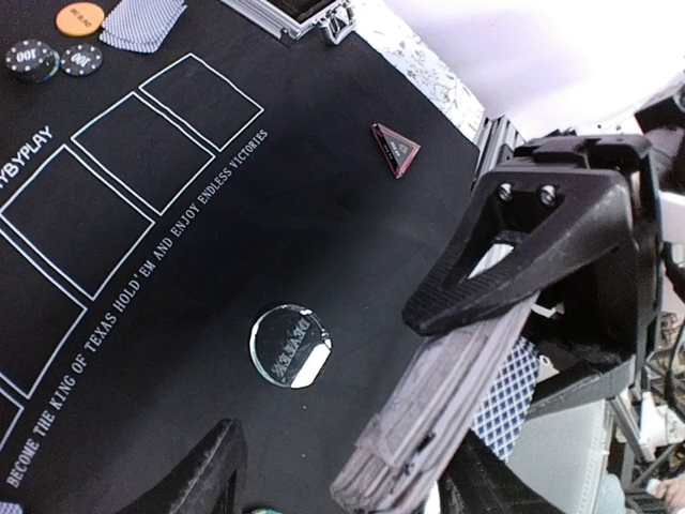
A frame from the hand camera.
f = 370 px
What advance is still needed to bring the fingertips level with the red-edged triangle seen at (400,150)? Tell me briefly.
Looks like 0.350 m.

Is the red-edged triangle seen at (400,150) on the gripper's line, within 0.038 m? True or false?
false

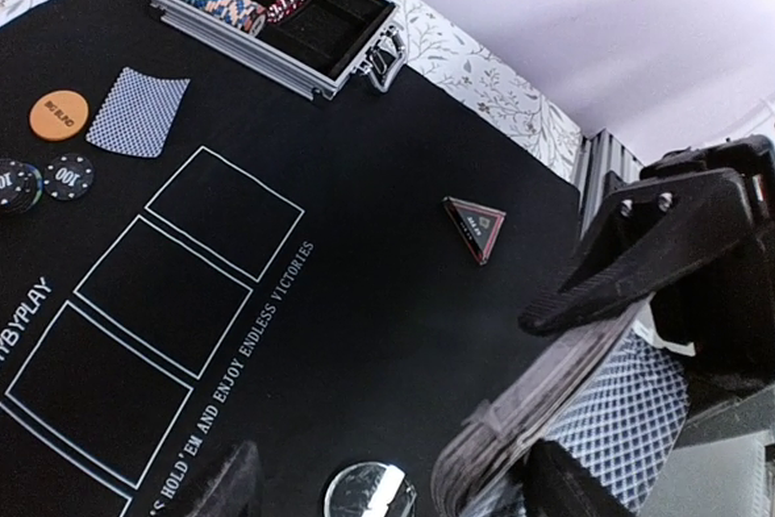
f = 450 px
What advance is still needed to bring the fingertips level with the small triangle seen at (478,222)? Tell me briefly.
Looks like 0.306 m.

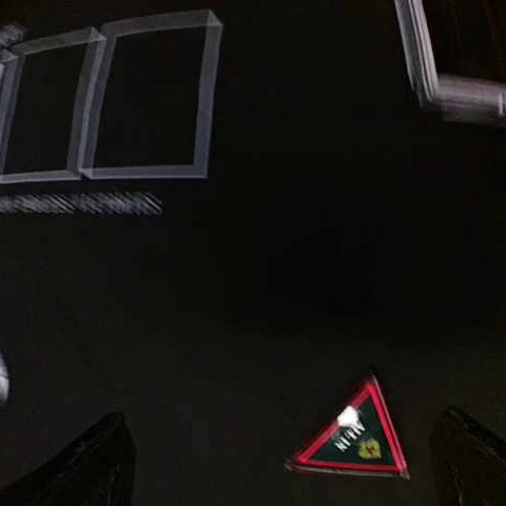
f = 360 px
What advance is still needed to bring the fingertips level with the red-edged triangle seen at (358,443)? Tell me briefly.
Looks like 0.049 m.

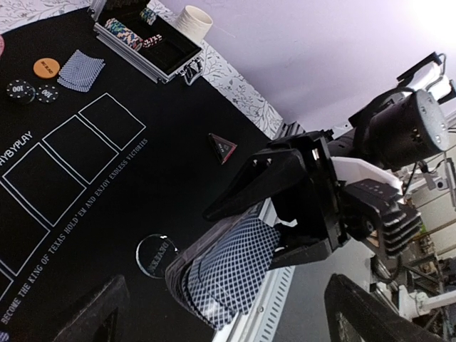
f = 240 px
What advance is still needed to bring the fingertips level with the red-edged triangle seen at (224,147)? Tell me briefly.
Looks like 0.391 m.

